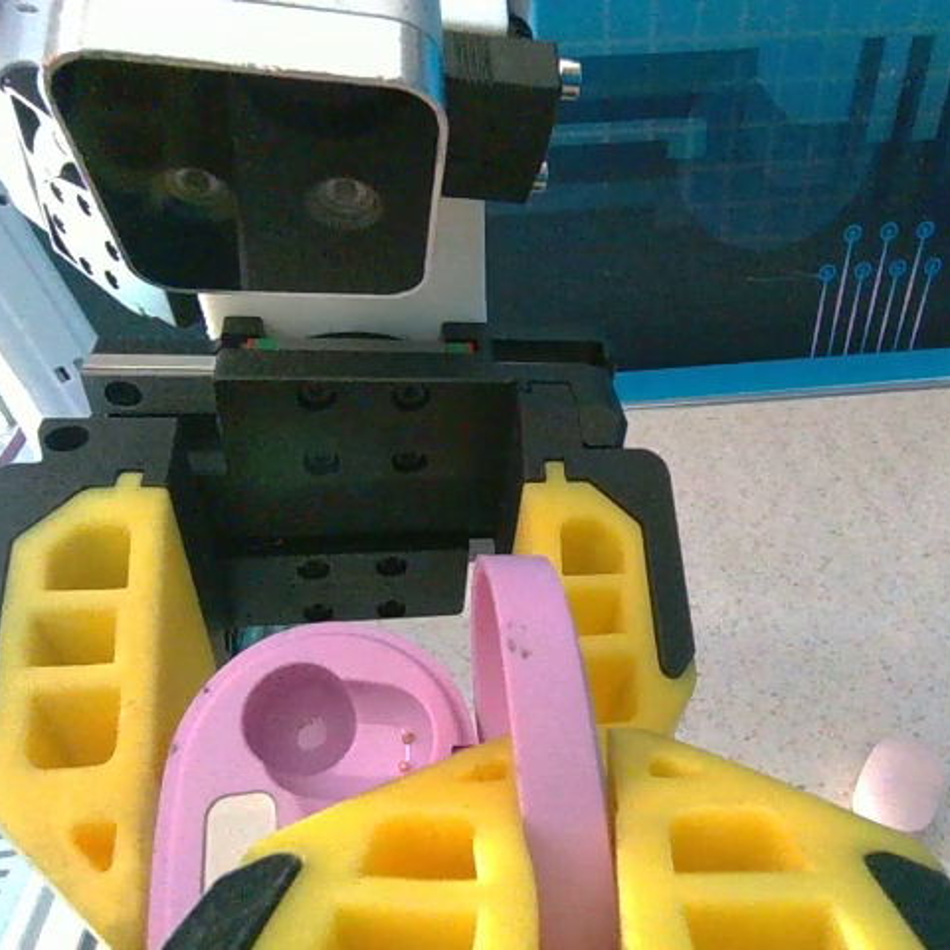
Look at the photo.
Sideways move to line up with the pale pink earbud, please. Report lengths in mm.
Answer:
180 mm right
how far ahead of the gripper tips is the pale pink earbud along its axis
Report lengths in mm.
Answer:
236 mm
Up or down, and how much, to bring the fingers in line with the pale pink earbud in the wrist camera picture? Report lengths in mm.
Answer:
262 mm down
